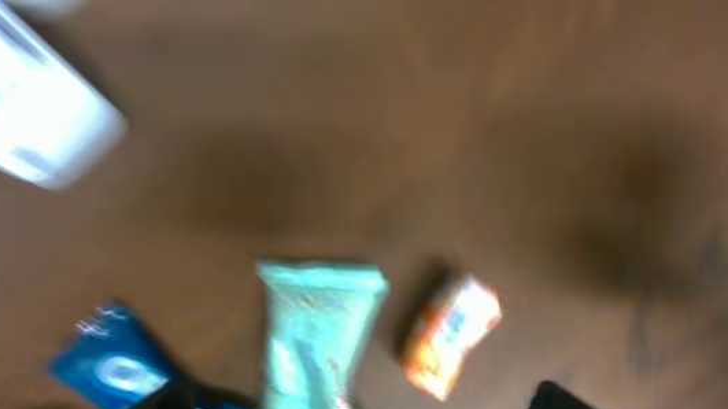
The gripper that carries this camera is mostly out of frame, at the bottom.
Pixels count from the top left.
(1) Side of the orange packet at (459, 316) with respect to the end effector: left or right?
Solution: right
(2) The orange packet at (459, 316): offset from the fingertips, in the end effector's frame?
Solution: Right by 0.064 meters; down by 0.089 meters; forward by 0.161 meters
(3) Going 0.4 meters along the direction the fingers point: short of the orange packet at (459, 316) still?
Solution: No
